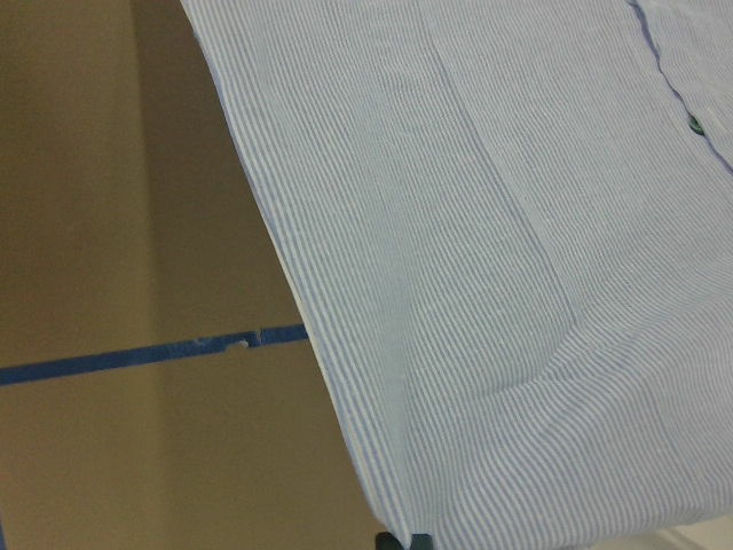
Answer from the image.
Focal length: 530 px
point <451, 148> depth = 26.8 cm.
farther object (point <296, 403> | point <574, 511>) = Point <296, 403>.
line length point <574, 511> to point <180, 229> = 23.9 cm.
